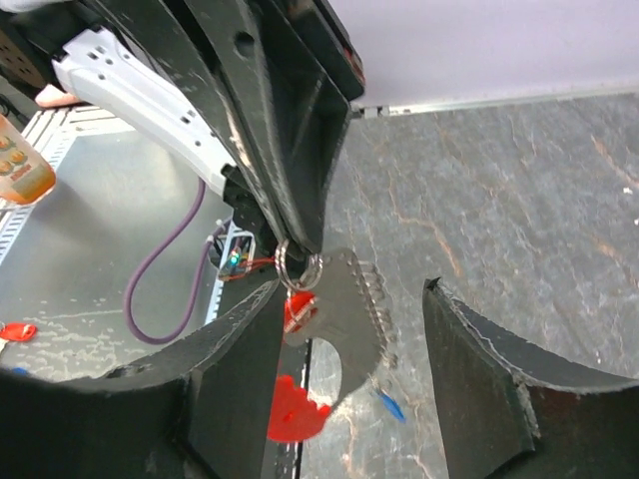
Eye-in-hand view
Query: Is point (x=234, y=233) farther from the camera than point (x=182, y=364), or is it the other way around?
Result: Point (x=234, y=233).
Query: Is it point (x=638, y=283) or point (x=160, y=35) that's closer to the camera?
Result: Point (x=160, y=35).
Query: Is point (x=557, y=191) farther from the camera than point (x=129, y=164)? (Y/N)
Result: N.
Query: Using depth, how far is point (x=557, y=191) from point (x=234, y=233)?
Result: Approx. 421 mm.
Query: Range to point (x=86, y=302)?
Result: Approx. 576 mm.
Query: Give the 3D distance separating point (x=638, y=283) and point (x=160, y=35).
Result: Approx. 492 mm.
Query: Calculate the distance from point (x=86, y=302) to point (x=182, y=364).
Result: Approx. 568 mm.
